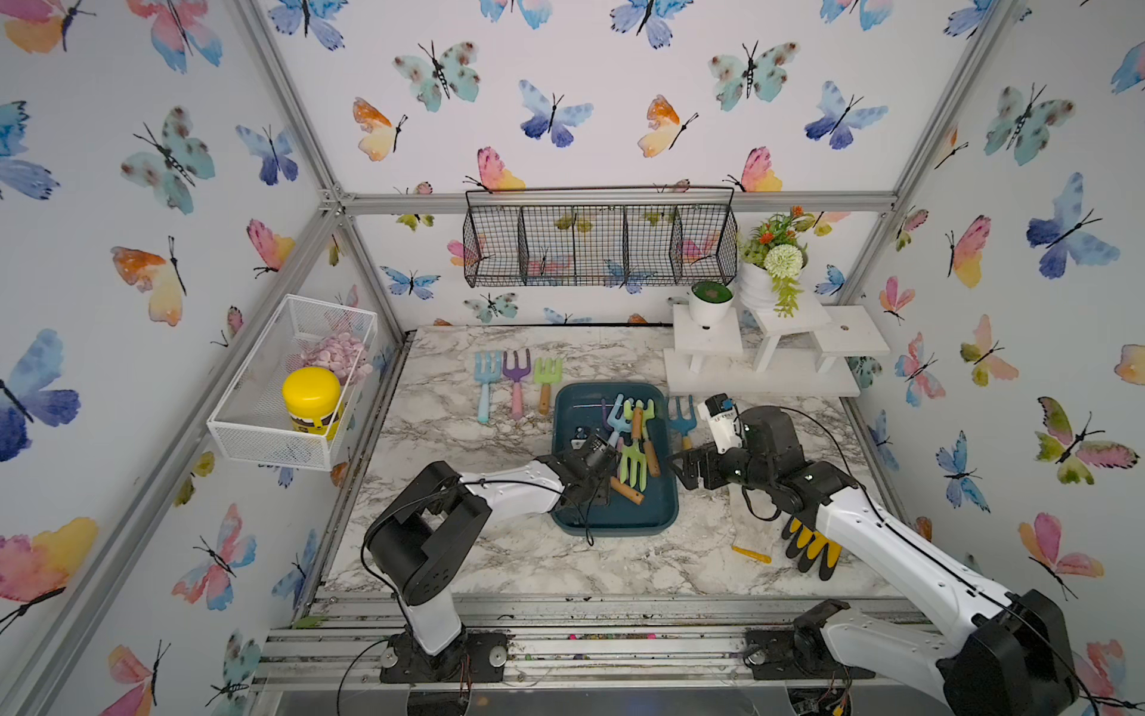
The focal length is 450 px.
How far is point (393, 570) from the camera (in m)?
0.47
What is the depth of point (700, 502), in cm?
93.4
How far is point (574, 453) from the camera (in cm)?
75.0
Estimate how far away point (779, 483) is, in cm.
60.6
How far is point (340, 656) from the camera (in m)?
0.76
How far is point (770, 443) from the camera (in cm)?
62.3
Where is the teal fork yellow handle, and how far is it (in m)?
(681, 423), 1.059 m
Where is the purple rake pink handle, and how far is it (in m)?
(516, 391), 1.102 m
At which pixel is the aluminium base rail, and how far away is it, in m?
(619, 642), 0.781 m
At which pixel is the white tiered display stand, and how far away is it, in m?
(794, 367), 1.132 m
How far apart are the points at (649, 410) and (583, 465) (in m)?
0.36
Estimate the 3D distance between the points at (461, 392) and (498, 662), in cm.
59.9
